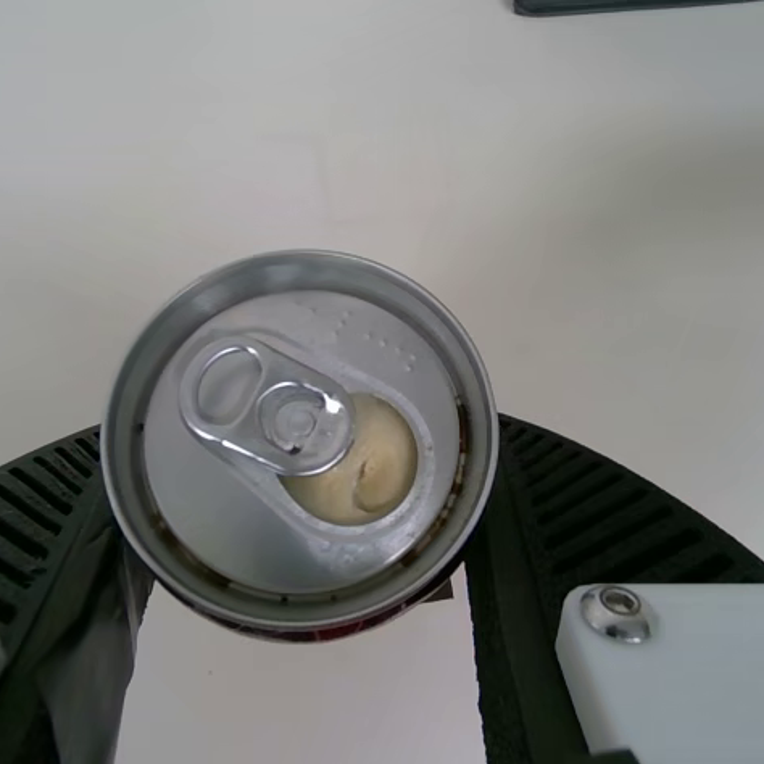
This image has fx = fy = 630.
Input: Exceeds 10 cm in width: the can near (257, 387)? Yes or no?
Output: no
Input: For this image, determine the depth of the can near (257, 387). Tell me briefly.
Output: From the viewpoint of this photo, the can near (257, 387) is 10.1 cm away.
